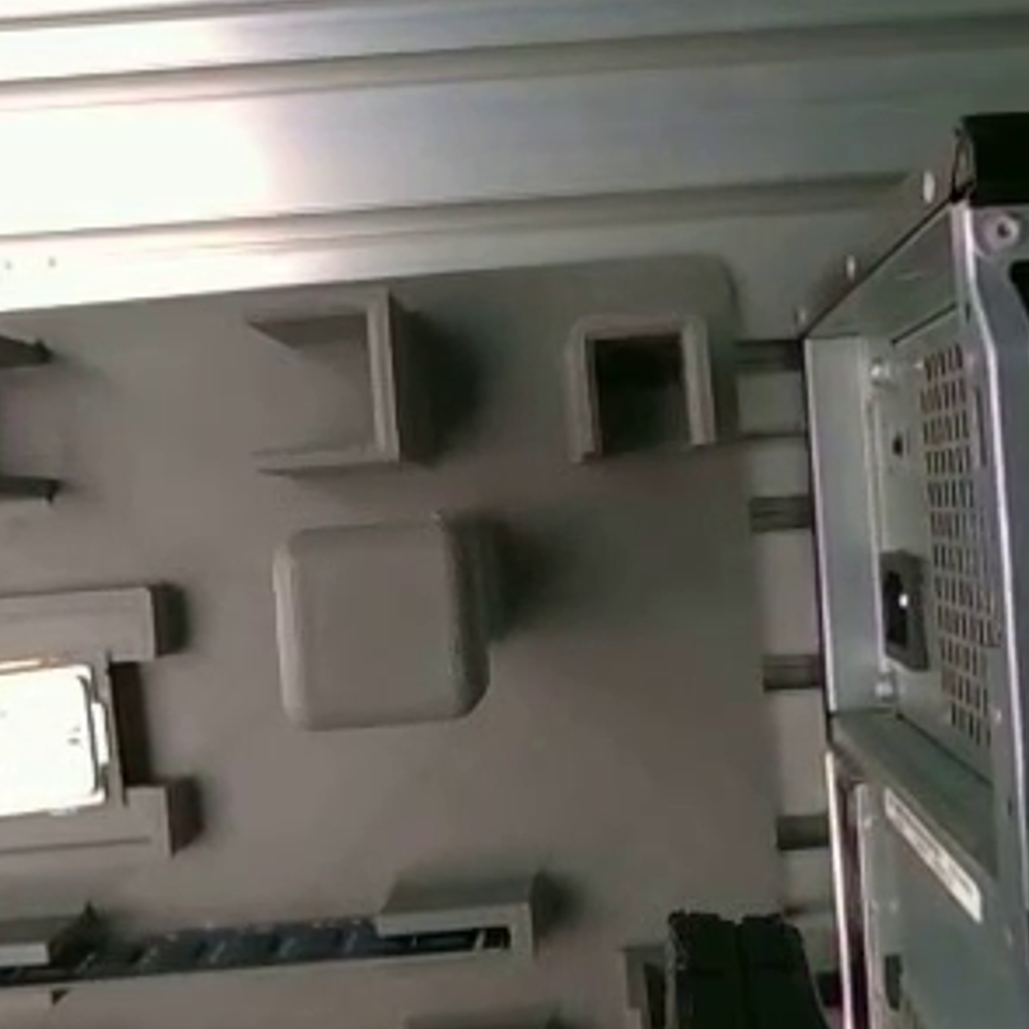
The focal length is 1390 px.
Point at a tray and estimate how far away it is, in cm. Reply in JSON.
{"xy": [400, 372], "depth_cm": 31.1}
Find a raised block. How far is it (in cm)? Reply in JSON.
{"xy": [379, 614], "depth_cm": 20.2}
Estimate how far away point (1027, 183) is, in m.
0.180
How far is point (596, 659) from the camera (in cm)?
34.2
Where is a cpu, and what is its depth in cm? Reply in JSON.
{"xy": [33, 733], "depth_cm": 32.7}
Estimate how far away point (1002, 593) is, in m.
0.176
